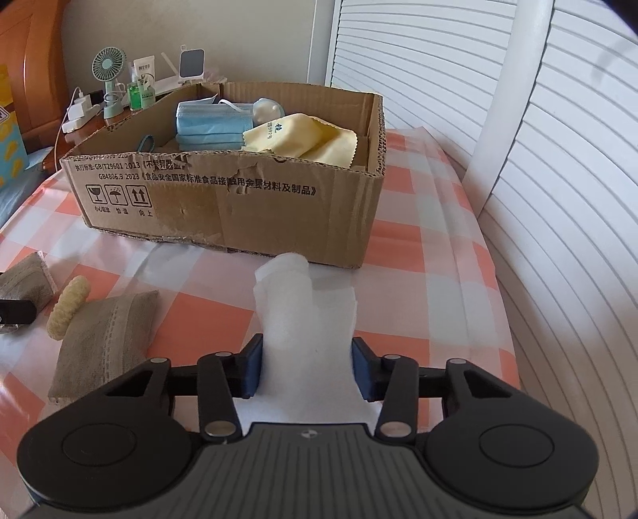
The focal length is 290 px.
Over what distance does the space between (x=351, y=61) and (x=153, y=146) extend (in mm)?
657

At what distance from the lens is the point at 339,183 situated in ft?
0.515

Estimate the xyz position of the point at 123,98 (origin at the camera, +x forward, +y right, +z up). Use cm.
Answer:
(62.7, -53.7, 50.7)

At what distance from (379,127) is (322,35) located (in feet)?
2.786

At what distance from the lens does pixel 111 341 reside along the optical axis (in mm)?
131

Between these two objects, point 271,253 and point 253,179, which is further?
point 271,253

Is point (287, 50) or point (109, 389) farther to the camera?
point (287, 50)

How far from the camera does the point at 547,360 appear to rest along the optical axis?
9.27 inches

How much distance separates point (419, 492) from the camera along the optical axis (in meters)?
0.038

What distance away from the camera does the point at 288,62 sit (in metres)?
0.818

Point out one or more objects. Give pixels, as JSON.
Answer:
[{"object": "white folded tissue", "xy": [307, 319]}]

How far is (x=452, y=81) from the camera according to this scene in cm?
35.3

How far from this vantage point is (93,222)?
0.216 meters

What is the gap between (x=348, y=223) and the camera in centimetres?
17.6

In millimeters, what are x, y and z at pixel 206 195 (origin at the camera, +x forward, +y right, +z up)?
(178, -65, 50)

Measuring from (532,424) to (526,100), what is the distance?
1.066ft

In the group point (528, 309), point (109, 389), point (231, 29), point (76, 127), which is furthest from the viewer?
point (231, 29)

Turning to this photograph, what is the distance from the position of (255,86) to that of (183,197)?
25.0 cm
